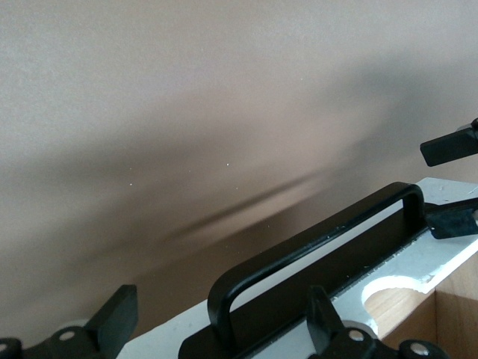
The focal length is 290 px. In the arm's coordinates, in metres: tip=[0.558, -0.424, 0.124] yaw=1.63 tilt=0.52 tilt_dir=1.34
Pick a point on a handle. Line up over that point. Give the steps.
Handle: pixel (241, 277)
Where the gripper would land: (163, 221)
Offset right in the picture ≈ 0.004 m
Offset up in the picture ≈ 0.016 m (measured parallel to the ground, though from here the point appears below the landing spot)
Picture right, in the arm's axes = (cos(yaw), sin(yaw)) = (cos(1.63), sin(1.63)) = (-0.059, 0.998)
Picture up, in the arm's axes = (-sin(yaw), cos(yaw)) = (-0.998, -0.059)
Move = offset right · picture right + offset up · picture up = 0.004 · (-0.059, 0.998) + 0.016 · (-0.998, -0.059) = (-0.016, 0.003) m
New position = tip + move = (0.558, -0.424) + (-0.016, 0.003) = (0.542, -0.421) m
Distance to move = √((-0.016)² + 0.003²) = 0.016 m
Lined up to begin with (within 0.02 m)? 0.016 < 0.02, so yes
